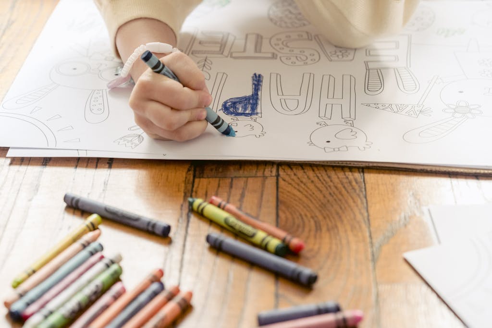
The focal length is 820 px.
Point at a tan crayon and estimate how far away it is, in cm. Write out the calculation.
Pixel: (50, 267)
Edge pixels: (3, 304), (100, 230)
Size in the image = sqrt((100 - 3)^2 + (304 - 230)^2) = 122 px
Real size ≈ 8.4 cm
Depth = focal length * real size / size in the image = 820 * 8.4 / 122 = 56.5 cm
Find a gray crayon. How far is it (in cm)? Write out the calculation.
Pixel: (264, 260)
Edge pixels: (206, 236), (315, 279)
Size in the image = sqrt((315 - 206)^2 + (279 - 236)^2) = 117 px
Real size ≈ 8.1 cm
Depth = focal length * real size / size in the image = 820 * 8.1 / 117 = 56.8 cm
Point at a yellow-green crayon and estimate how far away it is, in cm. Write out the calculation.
Pixel: (238, 226)
Edge pixels: (188, 199), (286, 252)
Size in the image = sqrt((286 - 188)^2 + (252 - 199)^2) = 111 px
Real size ≈ 8.0 cm
Depth = focal length * real size / size in the image = 820 * 8.0 / 111 = 59.1 cm
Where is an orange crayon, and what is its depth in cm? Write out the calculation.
Pixel: (260, 224)
Edge pixels: (210, 198), (303, 248)
Size in the image = sqrt((303 - 210)^2 + (248 - 198)^2) = 106 px
Real size ≈ 7.6 cm
Depth = focal length * real size / size in the image = 820 * 7.6 / 106 = 58.8 cm
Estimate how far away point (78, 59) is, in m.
0.795
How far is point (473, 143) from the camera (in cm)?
65.3
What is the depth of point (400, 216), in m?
0.600
